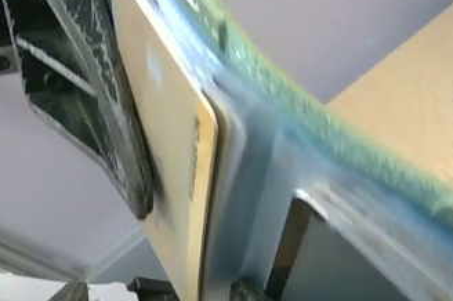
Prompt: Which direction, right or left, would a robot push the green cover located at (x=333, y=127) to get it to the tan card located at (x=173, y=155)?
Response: left

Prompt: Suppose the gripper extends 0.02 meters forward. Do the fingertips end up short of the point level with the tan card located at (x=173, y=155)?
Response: no

